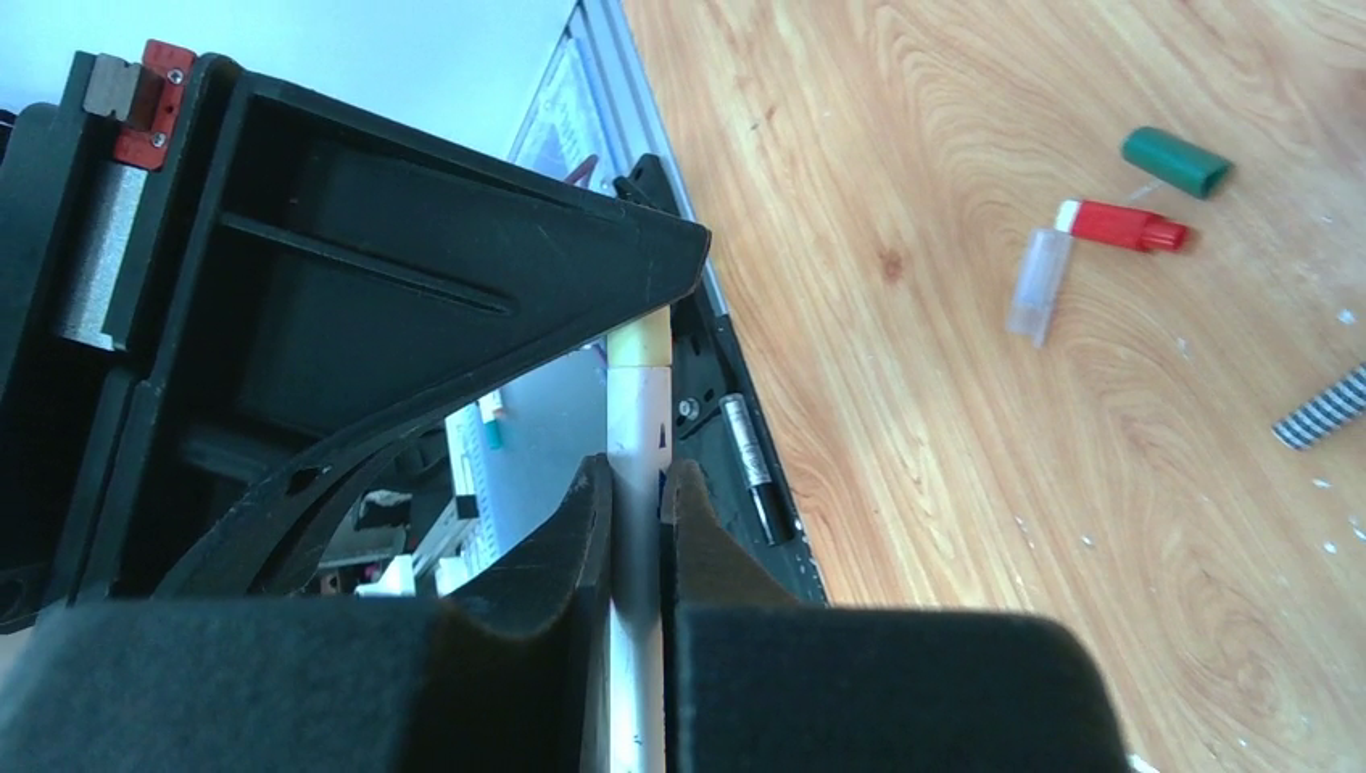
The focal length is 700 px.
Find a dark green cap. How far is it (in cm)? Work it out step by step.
Position in the image: (1183, 165)
Edge pixels: (1127, 138), (1218, 181)
Size in the image = sqrt((1218 - 1127)^2 + (181 - 138)^2) = 101 px
Real size: about 3.0 cm
Distance from the camera = focal length * real size / size in the image = 700 * 3.0 / 101 = 20.8 cm
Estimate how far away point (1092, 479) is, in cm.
24.9
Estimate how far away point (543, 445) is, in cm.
66.3
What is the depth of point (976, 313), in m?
0.29
